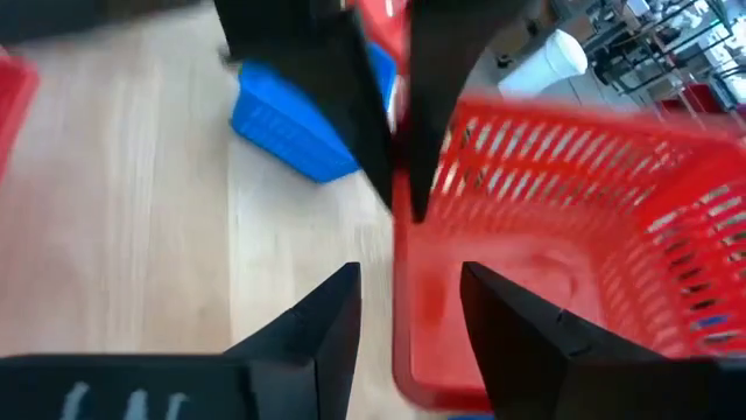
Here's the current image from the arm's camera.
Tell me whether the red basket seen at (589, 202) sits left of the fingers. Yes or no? No
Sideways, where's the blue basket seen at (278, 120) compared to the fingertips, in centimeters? left: 7.8
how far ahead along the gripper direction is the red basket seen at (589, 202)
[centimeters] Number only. 8.4
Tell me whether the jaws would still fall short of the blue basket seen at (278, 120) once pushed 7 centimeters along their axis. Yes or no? Yes
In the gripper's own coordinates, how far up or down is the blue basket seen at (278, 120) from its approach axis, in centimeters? up: 2.4
